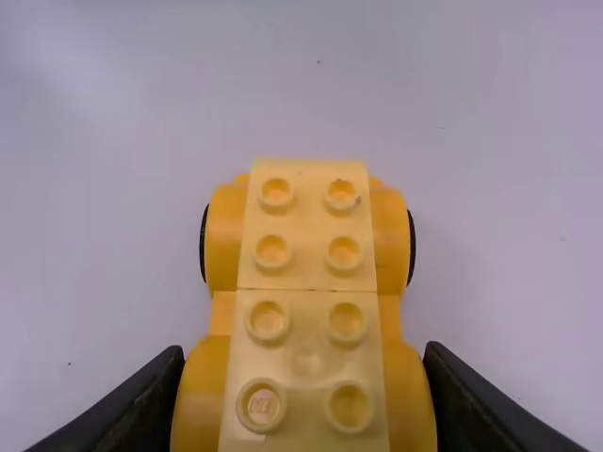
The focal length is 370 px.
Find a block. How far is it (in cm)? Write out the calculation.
Pixel: (306, 388)
Edges: (228, 371), (382, 371)
Apparent span = 382 - 228 = 154 px
Physical span ≈ 3.2 cm
Distance = focal length * physical span / apparent span = 370 * 3.2 / 154 = 7.7 cm
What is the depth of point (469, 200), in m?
0.139
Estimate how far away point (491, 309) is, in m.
0.119
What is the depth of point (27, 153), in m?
0.149
